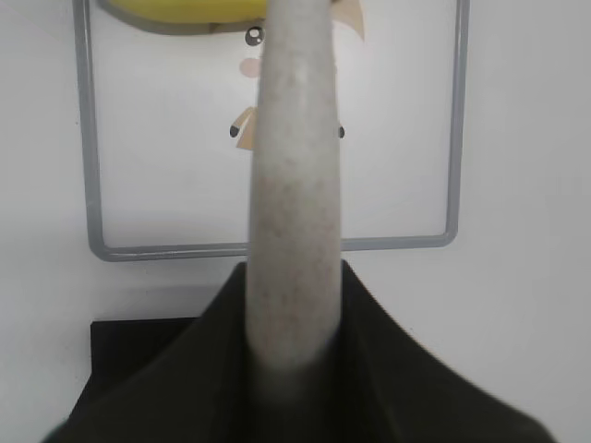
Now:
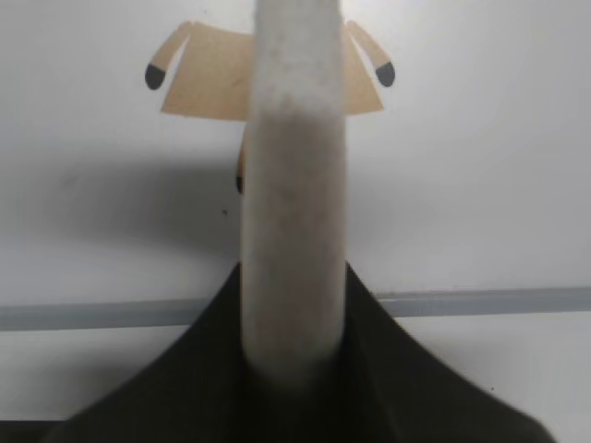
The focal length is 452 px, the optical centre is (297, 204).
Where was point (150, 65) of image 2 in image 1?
[232, 126]
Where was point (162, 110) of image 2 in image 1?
[237, 146]
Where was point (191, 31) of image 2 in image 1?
[252, 111]
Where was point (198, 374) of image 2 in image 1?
on the gripper
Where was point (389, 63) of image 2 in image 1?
[341, 127]
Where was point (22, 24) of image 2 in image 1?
[172, 105]
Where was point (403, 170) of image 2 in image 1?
[349, 176]
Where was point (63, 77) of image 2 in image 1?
[189, 131]
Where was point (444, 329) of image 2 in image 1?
[370, 257]
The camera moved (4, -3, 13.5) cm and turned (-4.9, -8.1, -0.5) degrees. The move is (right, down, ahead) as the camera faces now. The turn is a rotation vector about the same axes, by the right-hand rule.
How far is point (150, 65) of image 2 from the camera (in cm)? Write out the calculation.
Same point in image 1: (232, 126)
Lens distortion: small
With the camera's turn undone = (232, 126) rotated by (4.9, 8.1, 0.5) degrees = (297, 86)
Disparity in x = 297 - 150 = 147 px
Pixels from centre = 297 - 297 = 0 px
Depth = (focal length * move right - pixels from centre * move ahead) / disparity = (452 * 4 - 0 * 13.5) / 147 = (1808 - 0) / 147 = 1808 / 147 = 12.3 cm
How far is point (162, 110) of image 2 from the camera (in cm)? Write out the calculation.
Same point in image 1: (237, 146)
Lens distortion: small
With the camera's turn undone = (237, 146) rotated by (4.9, 8.1, 0.5) degrees = (302, 107)
Disparity in x = 302 - 162 = 140 px
Pixels from centre = 302 - 297 = 5 px
Depth = (focal length * move right - pixels from centre * move ahead) / disparity = (452 * 4 - 5 * 13.5) / 140 = (1808 - 67.5) / 140 = 1740.5 / 140 = 12.4 cm
